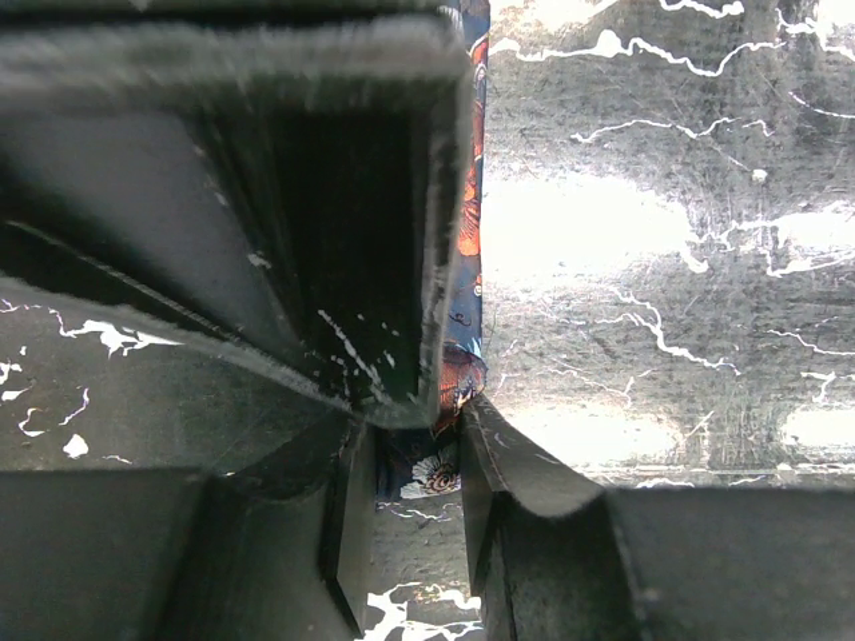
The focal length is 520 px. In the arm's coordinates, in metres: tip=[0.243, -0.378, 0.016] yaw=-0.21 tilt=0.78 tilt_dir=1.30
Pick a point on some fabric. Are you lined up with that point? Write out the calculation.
Fabric: pixel (420, 468)
Spot straight below the gripper: (421, 388)
Error right in the image ≈ -0.001 m
Error up in the image ≈ -0.019 m
Image right, in the arm's axes = (cos(yaw), sin(yaw)) = (cos(-0.21), sin(-0.21)) = (0.978, -0.208)
Image up, in the arm's axes = (-sin(yaw), cos(yaw)) = (0.208, 0.978)
Move = error right * image right + error up * image up = -0.001 * (0.978, -0.208) + (-0.019) * (0.208, 0.978) = (-0.005, -0.018) m
Goal = tip + move = (0.243, -0.378) + (-0.005, -0.018) = (0.238, -0.396) m
Distance to move = sqrt((-0.005)^2 + (-0.018)^2) = 0.019 m
Lined up (within 0.02 m)? 0.019 < 0.02, so yes
